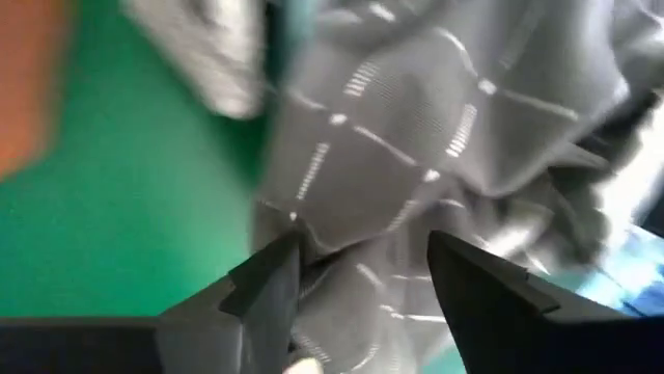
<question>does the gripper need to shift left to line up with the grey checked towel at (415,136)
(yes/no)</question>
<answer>no</answer>
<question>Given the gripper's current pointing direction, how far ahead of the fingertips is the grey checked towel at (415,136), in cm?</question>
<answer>1.1 centimetres</answer>
